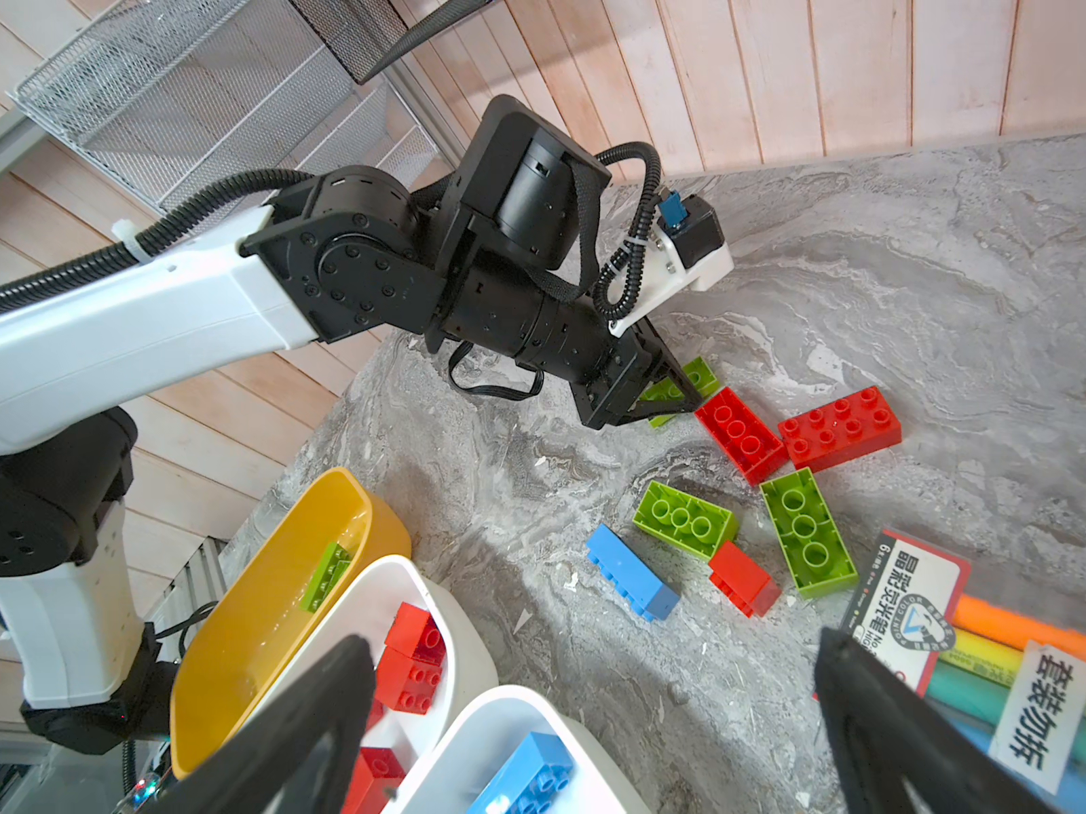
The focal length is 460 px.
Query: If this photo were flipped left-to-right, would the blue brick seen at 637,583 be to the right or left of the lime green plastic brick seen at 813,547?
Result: right
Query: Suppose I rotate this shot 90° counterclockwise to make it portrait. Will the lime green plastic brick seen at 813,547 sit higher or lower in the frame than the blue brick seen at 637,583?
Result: higher
